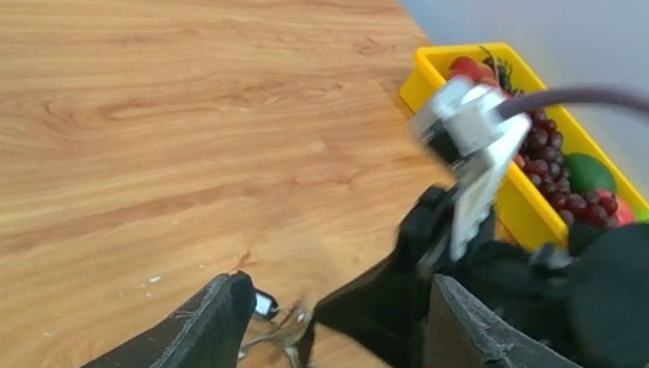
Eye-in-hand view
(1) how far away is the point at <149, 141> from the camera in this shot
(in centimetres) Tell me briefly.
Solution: The point at <149, 141> is at a depth of 49.3 centimetres.
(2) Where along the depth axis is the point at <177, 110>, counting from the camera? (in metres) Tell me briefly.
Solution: Relative to the camera, the point at <177, 110> sits at a depth of 0.533 metres.
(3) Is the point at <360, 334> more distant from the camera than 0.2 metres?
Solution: Yes
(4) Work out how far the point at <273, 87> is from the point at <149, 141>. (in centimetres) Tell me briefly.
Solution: The distance separating the point at <273, 87> and the point at <149, 141> is roughly 17.2 centimetres.
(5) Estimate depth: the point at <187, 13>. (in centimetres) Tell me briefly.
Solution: The z-distance from the camera to the point at <187, 13> is 62.9 centimetres.
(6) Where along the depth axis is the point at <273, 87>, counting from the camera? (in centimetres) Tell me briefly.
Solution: The point at <273, 87> sits 62.7 centimetres from the camera.
